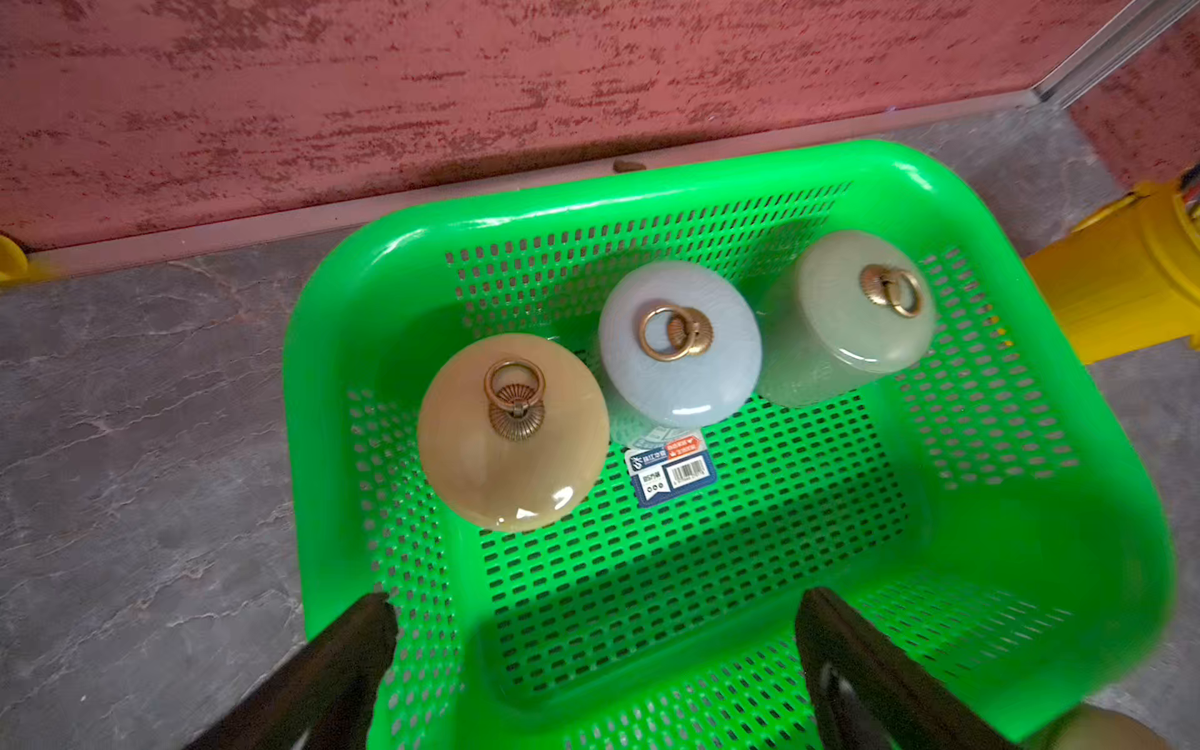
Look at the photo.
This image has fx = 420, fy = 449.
Q1. Cutting the print down the middle and keeping only the right piece, would you still have most of the green tea canister near (844, 319)?
A1. yes

Q2. Placing a thin print of this photo face down on a lightbox and looking down through the paper, which side would the green tea canister near (844, 319) appear on: right or left?
A2. left

